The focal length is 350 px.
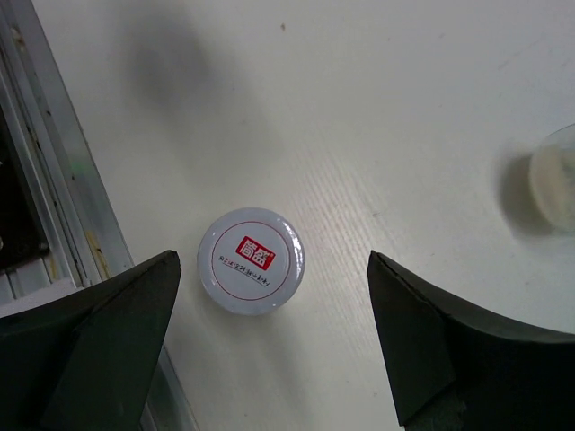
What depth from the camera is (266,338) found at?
0.280 metres

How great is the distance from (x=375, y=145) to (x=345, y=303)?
0.141 m

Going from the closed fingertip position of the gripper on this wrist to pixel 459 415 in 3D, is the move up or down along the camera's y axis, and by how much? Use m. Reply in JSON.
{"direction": "down", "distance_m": 0.025}

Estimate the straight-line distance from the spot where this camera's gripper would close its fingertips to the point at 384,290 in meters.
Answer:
0.048

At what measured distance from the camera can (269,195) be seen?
302 millimetres

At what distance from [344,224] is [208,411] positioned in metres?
0.183

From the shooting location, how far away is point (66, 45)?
32.5cm

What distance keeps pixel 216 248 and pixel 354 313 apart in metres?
0.141

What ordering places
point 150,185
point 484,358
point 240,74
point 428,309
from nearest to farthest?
point 484,358
point 428,309
point 150,185
point 240,74

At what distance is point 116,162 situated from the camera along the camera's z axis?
30.4 centimetres

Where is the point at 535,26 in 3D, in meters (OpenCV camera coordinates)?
(0.242, -0.190, 0.340)

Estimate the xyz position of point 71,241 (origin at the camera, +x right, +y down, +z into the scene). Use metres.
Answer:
(-0.183, 0.018, 0.294)

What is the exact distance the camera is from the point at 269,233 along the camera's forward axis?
0.660 feet

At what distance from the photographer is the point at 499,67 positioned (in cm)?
33.1

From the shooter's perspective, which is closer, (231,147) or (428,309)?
(428,309)

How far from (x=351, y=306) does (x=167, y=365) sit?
153 mm

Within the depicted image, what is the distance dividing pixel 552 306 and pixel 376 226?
6.30 inches

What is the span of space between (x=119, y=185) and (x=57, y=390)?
0.257 metres

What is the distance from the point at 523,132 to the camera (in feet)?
1.046

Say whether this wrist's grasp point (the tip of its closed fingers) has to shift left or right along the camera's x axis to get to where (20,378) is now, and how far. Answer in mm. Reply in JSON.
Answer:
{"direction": "left", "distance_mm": 42}

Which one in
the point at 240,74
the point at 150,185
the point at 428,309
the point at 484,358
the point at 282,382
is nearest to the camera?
the point at 484,358

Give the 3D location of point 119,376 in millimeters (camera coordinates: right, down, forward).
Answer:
(-48, 44, 99)

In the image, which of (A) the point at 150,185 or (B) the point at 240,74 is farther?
(B) the point at 240,74

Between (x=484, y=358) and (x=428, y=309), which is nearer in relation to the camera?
(x=484, y=358)

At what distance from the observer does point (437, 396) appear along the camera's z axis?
0.265 feet

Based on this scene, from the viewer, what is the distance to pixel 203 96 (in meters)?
0.318

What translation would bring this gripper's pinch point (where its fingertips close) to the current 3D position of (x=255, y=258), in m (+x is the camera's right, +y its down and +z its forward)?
(-0.012, 0.004, 0.049)
